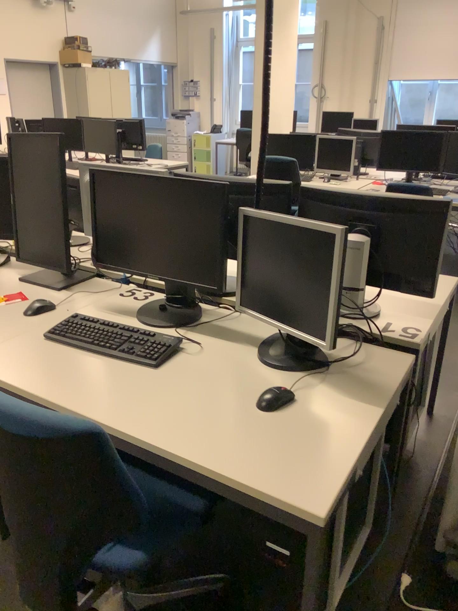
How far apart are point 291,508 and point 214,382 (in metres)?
0.48

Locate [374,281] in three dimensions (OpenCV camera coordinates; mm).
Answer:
(565, -66, 1952)

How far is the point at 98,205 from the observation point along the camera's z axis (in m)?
1.84

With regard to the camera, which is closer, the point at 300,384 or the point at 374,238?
the point at 300,384

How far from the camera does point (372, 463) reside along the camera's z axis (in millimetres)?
1629

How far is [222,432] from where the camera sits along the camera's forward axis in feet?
4.08

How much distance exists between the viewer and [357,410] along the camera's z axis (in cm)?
134

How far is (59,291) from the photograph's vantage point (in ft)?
7.02

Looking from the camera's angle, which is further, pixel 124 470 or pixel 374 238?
pixel 374 238

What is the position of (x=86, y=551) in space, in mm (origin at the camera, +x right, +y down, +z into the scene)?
(-322, 572, 1148)

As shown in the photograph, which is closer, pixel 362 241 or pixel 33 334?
pixel 362 241

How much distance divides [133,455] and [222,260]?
26.8 inches

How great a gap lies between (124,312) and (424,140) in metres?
3.64

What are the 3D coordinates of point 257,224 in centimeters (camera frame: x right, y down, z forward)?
(9, -23, 154)

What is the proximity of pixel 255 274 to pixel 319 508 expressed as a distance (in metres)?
0.78

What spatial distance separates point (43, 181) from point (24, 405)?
1333 millimetres

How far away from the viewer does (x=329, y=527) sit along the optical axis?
1.08 metres

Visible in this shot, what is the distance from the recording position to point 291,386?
1446mm

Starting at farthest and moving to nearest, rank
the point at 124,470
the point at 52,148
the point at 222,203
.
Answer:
the point at 52,148
the point at 222,203
the point at 124,470

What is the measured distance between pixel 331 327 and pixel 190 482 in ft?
1.86

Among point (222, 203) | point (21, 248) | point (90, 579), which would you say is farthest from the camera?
point (21, 248)

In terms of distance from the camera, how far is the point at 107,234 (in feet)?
6.10

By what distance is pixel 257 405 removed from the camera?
133 centimetres
